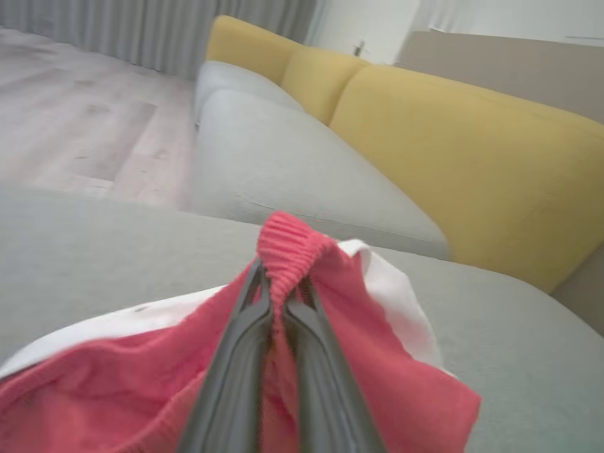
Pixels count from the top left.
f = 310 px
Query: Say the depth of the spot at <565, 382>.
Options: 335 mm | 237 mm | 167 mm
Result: 335 mm
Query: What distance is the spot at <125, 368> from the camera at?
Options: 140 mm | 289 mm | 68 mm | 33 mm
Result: 140 mm
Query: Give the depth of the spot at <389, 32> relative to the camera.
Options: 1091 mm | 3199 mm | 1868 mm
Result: 1868 mm
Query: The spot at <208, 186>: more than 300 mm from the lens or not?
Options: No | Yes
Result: Yes
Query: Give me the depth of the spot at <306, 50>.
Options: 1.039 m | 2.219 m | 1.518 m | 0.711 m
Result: 2.219 m
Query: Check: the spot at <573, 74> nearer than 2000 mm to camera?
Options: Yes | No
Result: Yes
